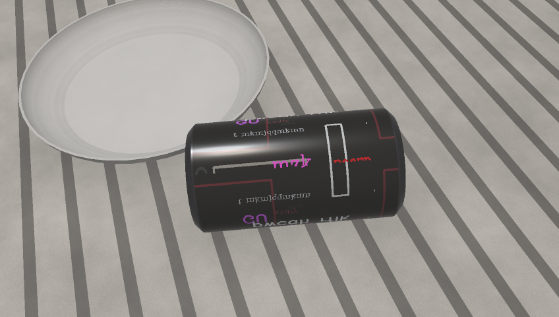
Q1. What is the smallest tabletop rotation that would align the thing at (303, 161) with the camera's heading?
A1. Approx. 90 deg.

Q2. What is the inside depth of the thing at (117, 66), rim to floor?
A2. Approx. 0.9 inches.

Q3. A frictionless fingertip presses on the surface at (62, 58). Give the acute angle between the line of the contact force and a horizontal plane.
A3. Approx. 51 deg.

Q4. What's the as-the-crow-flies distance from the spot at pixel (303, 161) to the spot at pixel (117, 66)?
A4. Approx. 8.9 inches.

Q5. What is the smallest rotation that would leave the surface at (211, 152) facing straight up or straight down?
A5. Approx. 13 deg.

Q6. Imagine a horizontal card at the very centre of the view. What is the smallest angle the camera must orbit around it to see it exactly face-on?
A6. Approx. 40 deg.

